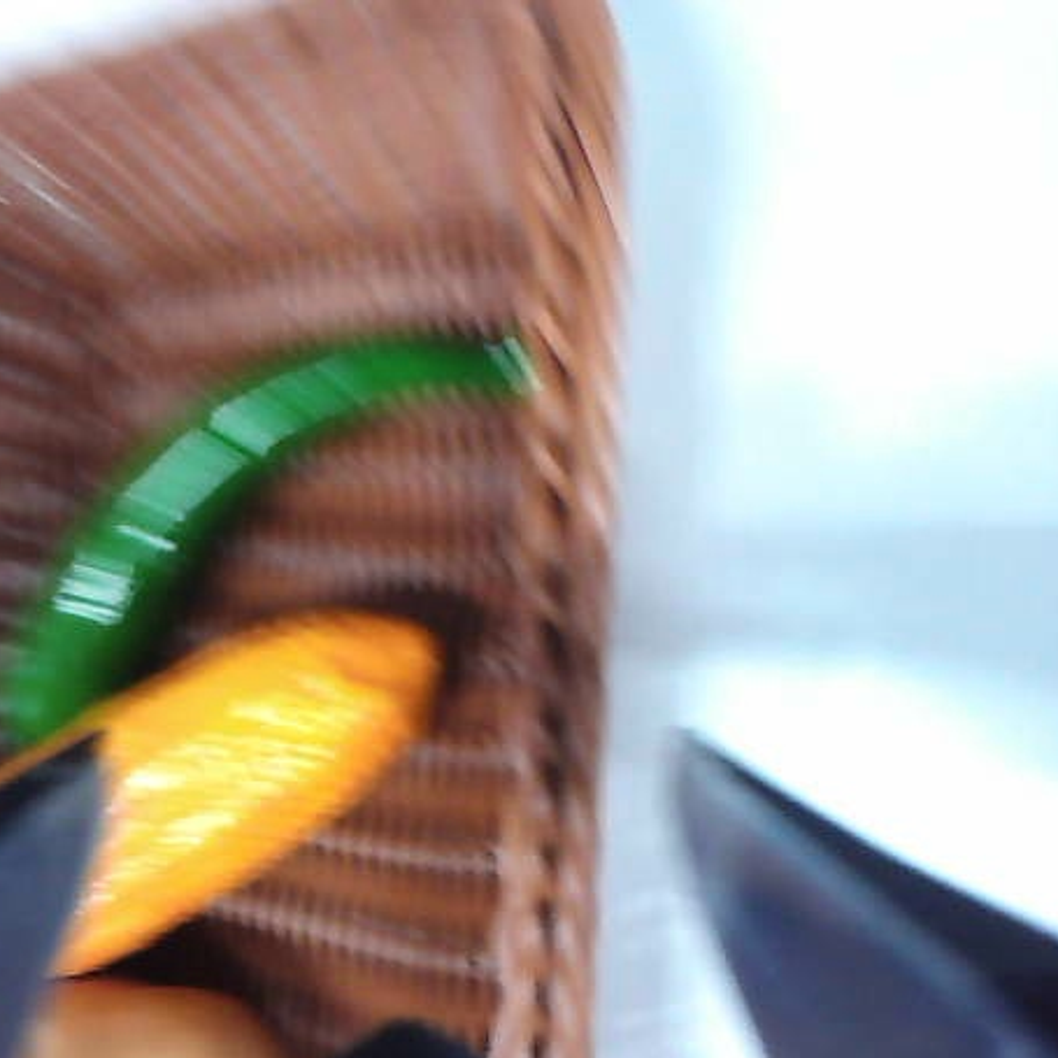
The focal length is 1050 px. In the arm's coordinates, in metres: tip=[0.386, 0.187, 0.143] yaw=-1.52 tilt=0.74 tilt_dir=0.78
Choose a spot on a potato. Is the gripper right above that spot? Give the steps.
Potato: pixel (152, 1054)
Spot straight below the gripper: (399, 806)
Offset right in the picture ≈ 0.026 m (measured parallel to the ground, though from here the point appears left of the landing spot)
Offset up in the picture ≈ -0.007 m
Picture right, in the arm's axes = (cos(yaw), sin(yaw)) = (cos(-1.52), sin(-1.52)) = (0.051, -0.999)
Picture up, in the arm's axes = (-sin(yaw), cos(yaw)) = (0.999, 0.051)
Move = offset right × picture right + offset up × picture up = 0.026 × (0.051, -0.999) + (-0.007) × (0.999, 0.051) = (-0.006, -0.026) m
Goal = tip + move = (0.386, 0.187) + (-0.006, -0.026) = (0.380, 0.161) m
Distance to move = √((-0.006)² + (-0.026)²) = 0.027 m
Lined up (within 0.02 m)? 0.027 ≥ 0.02, so no
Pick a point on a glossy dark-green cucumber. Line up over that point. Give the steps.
Glossy dark-green cucumber: pixel (212, 498)
Spot straight below the gripper: (399, 806)
Offset right in the picture ≈ -0.087 m
Offset up in the picture ≈ 0.059 m
Picture right, in the arm's axes = (cos(yaw), sin(yaw)) = (cos(-1.52), sin(-1.52)) = (0.051, -0.999)
Picture up, in the arm's axes = (-sin(yaw), cos(yaw)) = (0.999, 0.051)
Move = offset right × picture right + offset up × picture up = -0.087 × (0.051, -0.999) + 0.059 × (0.999, 0.051) = (0.055, 0.090) m
Goal = tip + move = (0.386, 0.187) + (0.055, 0.090) = (0.441, 0.277) m
Distance to move = √(0.055² + 0.090²) = 0.105 m
Lined up already (within 0.02 m)? 0.105 ≥ 0.02, so no
